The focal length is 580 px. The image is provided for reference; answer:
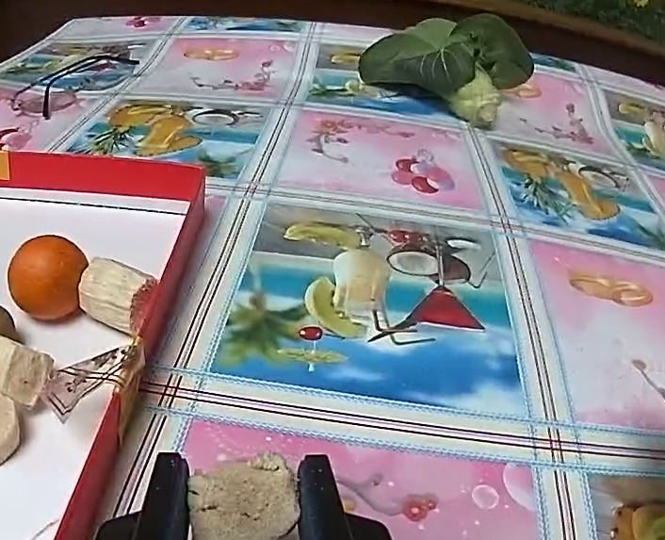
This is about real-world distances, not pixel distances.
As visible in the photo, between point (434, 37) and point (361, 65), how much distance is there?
0.069 m

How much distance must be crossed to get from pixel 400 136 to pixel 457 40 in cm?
12.1

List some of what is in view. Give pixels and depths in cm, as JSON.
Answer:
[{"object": "red tray", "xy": [98, 466], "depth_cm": 15.1}, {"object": "leafy green vegetable", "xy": [447, 57], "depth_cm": 44.2}, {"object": "pale cut fruit chunk", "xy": [243, 506], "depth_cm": 11.0}]

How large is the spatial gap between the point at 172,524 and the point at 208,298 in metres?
0.162

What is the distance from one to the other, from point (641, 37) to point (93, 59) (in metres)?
1.262

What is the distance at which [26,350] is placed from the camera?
0.169 meters

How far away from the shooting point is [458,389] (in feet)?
0.716

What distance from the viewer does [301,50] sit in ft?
1.756

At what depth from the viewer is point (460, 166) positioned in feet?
1.252

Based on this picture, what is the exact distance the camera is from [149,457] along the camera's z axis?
176mm

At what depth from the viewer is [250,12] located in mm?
1211

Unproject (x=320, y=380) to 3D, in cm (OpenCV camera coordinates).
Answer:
(-0.4, 4.1, 21.5)

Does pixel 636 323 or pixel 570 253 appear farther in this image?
pixel 570 253

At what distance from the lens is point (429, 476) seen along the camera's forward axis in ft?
0.605

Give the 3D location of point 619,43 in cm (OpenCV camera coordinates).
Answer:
(68.3, -53.1, 117.1)

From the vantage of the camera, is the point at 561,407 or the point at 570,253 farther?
the point at 570,253

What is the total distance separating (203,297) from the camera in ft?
0.806

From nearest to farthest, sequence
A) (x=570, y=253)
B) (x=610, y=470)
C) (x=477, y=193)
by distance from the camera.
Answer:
(x=610, y=470)
(x=570, y=253)
(x=477, y=193)
